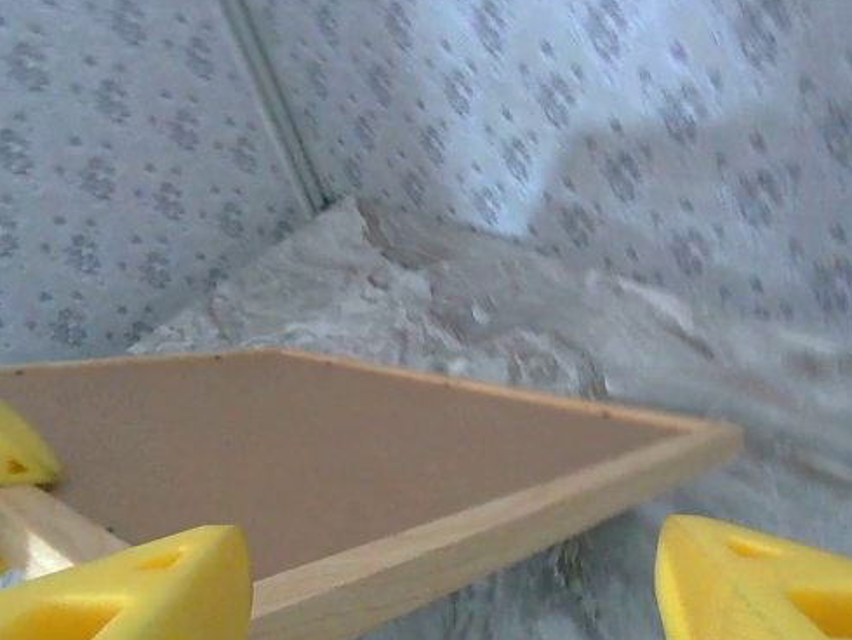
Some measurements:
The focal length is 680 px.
1. The board at <379, 487> is on the left or the right of the end effector?
left
2. Can you tell how far the board at <379, 487> is from the camera? No need to be exact. Don't use digits.
twenty-five centimetres
